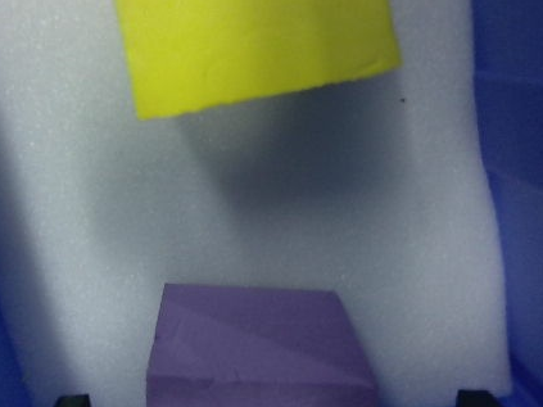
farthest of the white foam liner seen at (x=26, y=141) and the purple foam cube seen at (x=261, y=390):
the white foam liner
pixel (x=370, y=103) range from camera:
7.5 inches
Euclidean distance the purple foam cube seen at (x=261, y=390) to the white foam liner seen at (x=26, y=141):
4.2 inches
